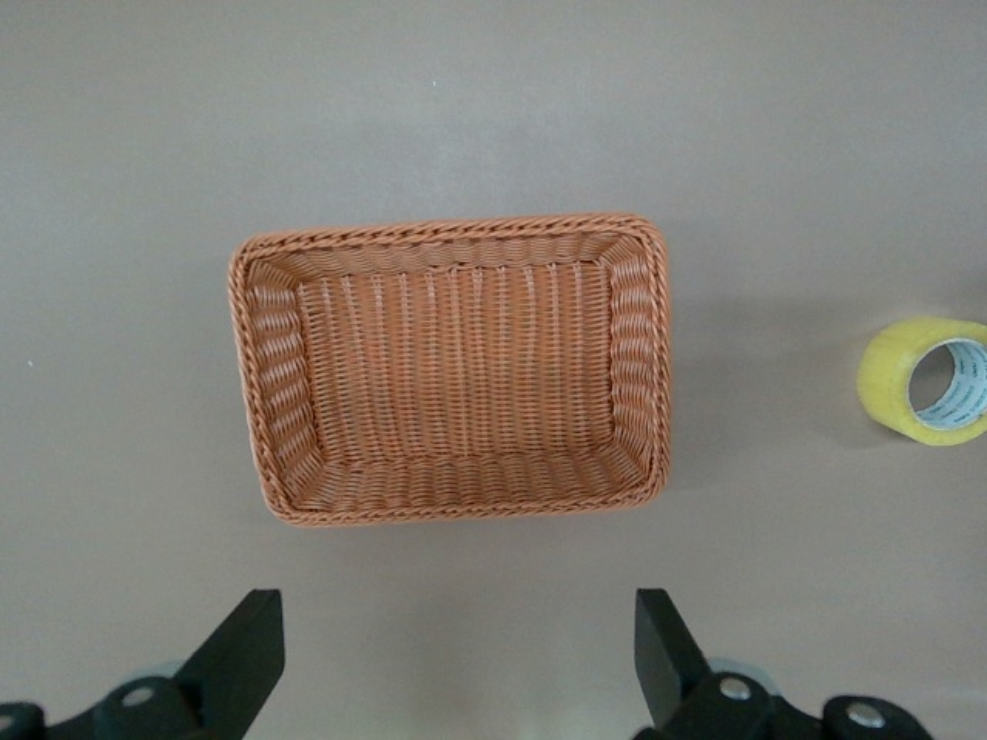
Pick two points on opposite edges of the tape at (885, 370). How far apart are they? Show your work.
Real size: about 11.0 cm
Edges: (921, 318), (921, 443)
Size in pixels = 443 - 318 = 125 px
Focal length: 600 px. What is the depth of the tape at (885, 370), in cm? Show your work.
Distance = focal length * real size / size in pixels = 600 * 11.0 / 125 = 52.8 cm
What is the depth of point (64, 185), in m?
0.502
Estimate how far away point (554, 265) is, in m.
0.520
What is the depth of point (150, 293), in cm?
52.2
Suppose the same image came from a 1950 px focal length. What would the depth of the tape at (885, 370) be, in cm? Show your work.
Distance = focal length * real size / size in pixels = 1950 * 11.0 / 125 = 171.6 cm
